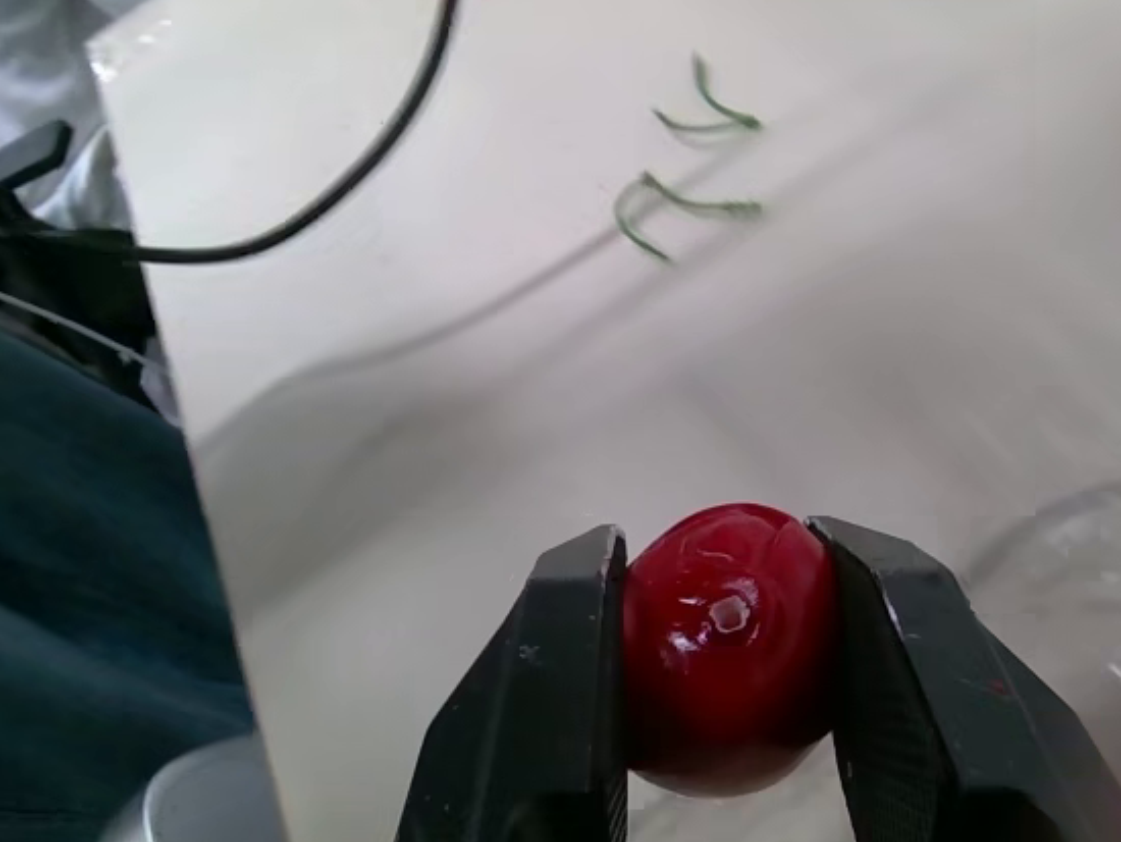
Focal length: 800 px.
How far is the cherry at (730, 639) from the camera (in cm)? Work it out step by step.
True span ≈ 3.0 cm
Edges: (730, 504), (730, 794)
Span in pixels = 794 - 504 = 290 px
Distance from the camera = focal length · true span / span in pixels = 800 · 3.0 / 290 = 8.3 cm
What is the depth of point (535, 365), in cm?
26.8
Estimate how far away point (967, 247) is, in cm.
23.5
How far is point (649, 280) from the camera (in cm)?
27.0
